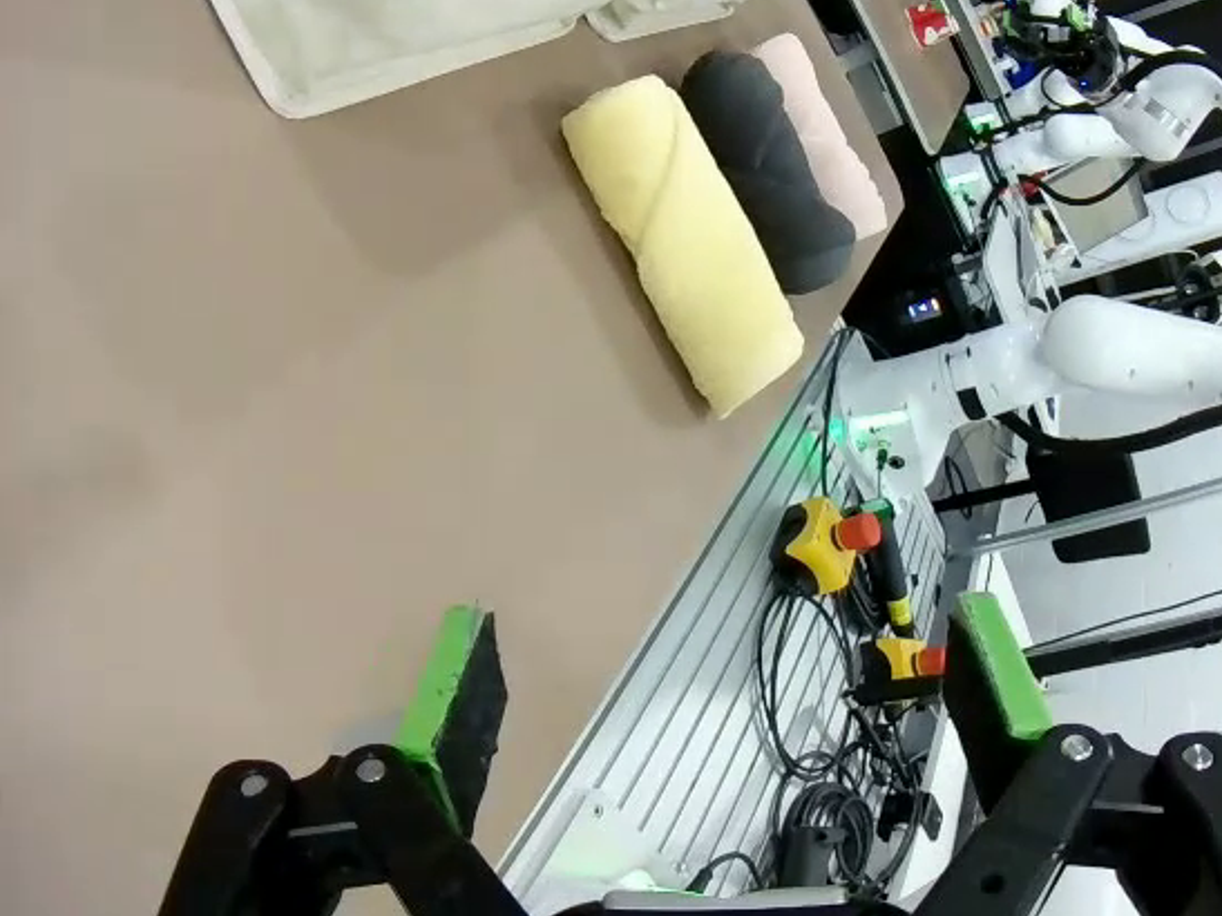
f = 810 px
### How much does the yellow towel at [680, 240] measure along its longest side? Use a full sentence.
The longest visible dimension of the yellow towel at [680, 240] is 8.2 inches.

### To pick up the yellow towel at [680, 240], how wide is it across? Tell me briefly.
Measured across, the yellow towel at [680, 240] comes to 3.1 inches.

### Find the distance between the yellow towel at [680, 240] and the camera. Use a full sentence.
The picture puts the yellow towel at [680, 240] at a depth of 19.1 inches.

